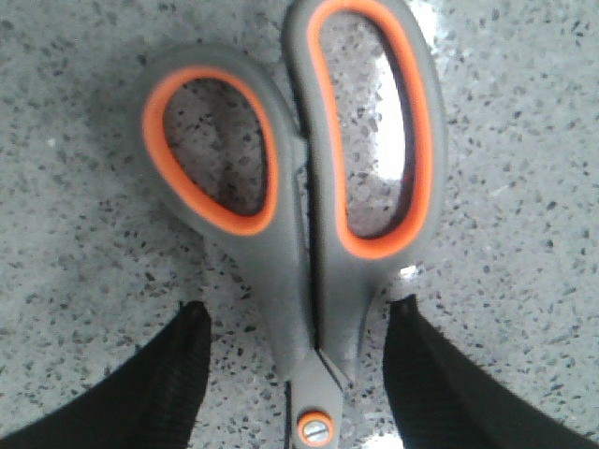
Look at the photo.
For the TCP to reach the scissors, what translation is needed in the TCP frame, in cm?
0.4 to the right / 0.4 up / 1.3 forward
